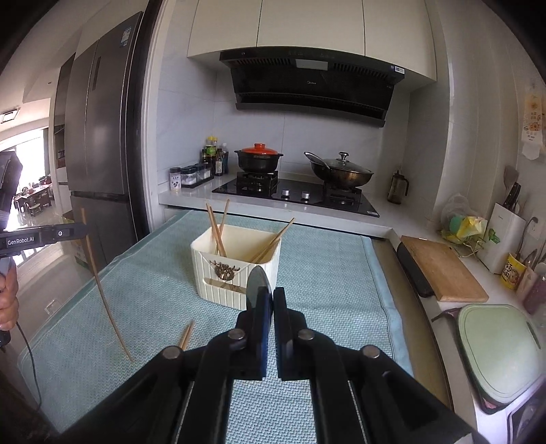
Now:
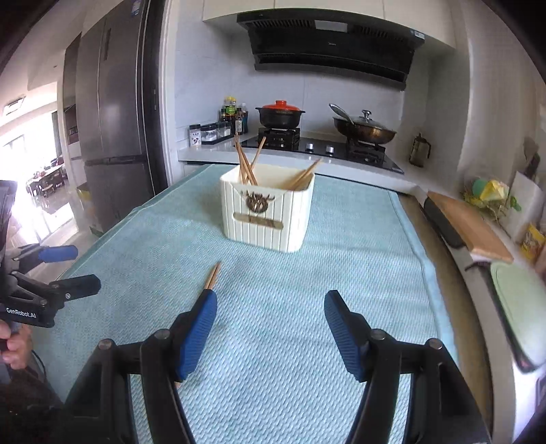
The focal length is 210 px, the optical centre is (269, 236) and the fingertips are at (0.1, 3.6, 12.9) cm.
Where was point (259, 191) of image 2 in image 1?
[225, 262]
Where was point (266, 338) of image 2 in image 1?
[232, 394]
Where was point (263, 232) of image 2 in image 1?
[232, 295]
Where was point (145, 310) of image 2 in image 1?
[128, 363]
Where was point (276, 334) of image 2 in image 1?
[241, 391]
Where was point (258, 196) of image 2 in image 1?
[225, 266]
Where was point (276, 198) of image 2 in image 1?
[241, 269]
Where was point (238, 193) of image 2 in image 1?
[207, 261]
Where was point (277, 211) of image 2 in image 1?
[243, 279]
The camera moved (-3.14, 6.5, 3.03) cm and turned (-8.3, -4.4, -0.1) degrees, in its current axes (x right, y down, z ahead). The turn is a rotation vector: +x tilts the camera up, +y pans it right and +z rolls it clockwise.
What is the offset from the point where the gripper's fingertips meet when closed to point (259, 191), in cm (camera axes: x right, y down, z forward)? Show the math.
Same point in image 1: (225, 262)
Lens distortion: small
With the camera's turn undone = (225, 262) rotated by (8.3, 4.4, 0.1) degrees = (242, 231)
Disparity in y = 231 − 191 = 40 px
Pixels from centre = 231 − 236 = -5 px
Depth = (focal length × move down − pixels from centre × move ahead) / disparity = (210 × 6.5 − (-5) × 3.03) / 40 = (1365 − (-15.15)) / 40 = 1380.15 / 40 = 34.5 cm
Right of the camera ≈ -1.8 cm
Down from the camera ≈ -7.4 cm
Offset = (right, down, depth) − fingertips = (-1.8, -7.4, 34.5) − (0.1, 3.6, 12.9) = (-1.9, -11.0, 21.6) cm
Between the fingers? no
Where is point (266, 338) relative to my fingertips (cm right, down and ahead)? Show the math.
Same point in image 1: (232, 394)
Lens distortion: too large to triangulate
Depth ≈ 25.2 cm
Right of the camera ≈ -0.5 cm
Down from the camera ≈ 13.4 cm
Offset = (right, down, depth) − fingertips = (-0.5, 13.4, 25.2) − (0.1, 3.6, 12.9) = (-0.6, 9.8, 12.3) cm
Between the fingers? no
